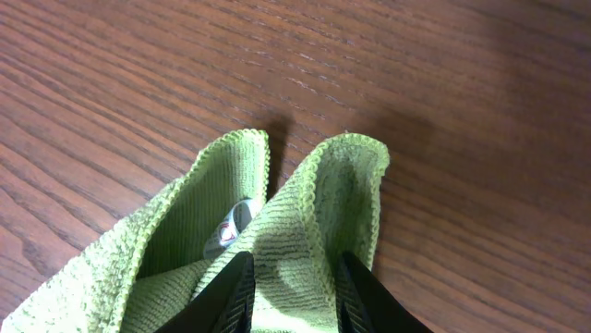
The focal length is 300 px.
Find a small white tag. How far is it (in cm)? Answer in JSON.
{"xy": [245, 209], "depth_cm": 13.2}
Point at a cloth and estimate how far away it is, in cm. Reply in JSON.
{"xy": [325, 197], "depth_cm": 10.6}
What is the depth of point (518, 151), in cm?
13.0
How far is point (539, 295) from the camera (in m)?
0.13
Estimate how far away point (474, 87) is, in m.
0.13
